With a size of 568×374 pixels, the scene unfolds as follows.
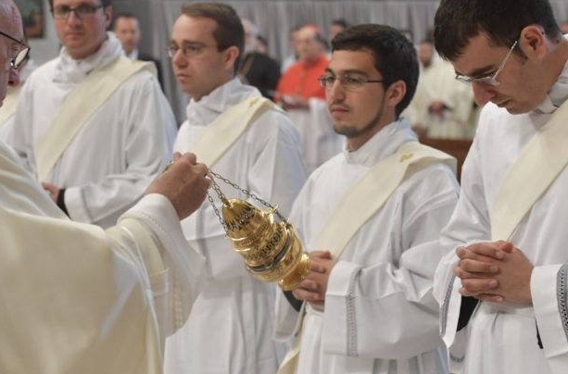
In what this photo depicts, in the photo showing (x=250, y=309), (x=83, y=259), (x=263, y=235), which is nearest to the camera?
(x=83, y=259)

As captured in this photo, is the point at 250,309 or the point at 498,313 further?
the point at 250,309

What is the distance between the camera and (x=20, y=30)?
3.26m

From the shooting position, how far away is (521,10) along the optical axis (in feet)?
10.9

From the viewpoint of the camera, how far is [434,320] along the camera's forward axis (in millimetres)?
4101

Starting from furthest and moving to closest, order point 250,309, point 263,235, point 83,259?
point 250,309 > point 263,235 > point 83,259

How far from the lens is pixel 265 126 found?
16.6 feet

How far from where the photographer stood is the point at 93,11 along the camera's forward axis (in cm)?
541

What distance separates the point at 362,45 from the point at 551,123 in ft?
3.44

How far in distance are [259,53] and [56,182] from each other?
17.1 ft

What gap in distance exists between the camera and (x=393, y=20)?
18.8 meters

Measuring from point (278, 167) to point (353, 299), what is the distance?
106 cm

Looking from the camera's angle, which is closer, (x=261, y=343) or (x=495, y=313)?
(x=495, y=313)

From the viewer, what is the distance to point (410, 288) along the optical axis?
4085 mm

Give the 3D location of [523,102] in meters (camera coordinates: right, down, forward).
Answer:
(0.59, -0.21, 3.41)

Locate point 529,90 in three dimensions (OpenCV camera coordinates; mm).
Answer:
(608, -240, 3398)

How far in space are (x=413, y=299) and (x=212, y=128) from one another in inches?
54.1

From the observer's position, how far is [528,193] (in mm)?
3386

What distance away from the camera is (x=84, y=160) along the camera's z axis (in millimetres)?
5426

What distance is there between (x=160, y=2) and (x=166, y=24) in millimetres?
262

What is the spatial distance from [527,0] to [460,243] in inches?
28.6

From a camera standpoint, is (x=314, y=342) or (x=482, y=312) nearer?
(x=482, y=312)

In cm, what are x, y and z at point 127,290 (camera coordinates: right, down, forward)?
(-35, 23, 308)
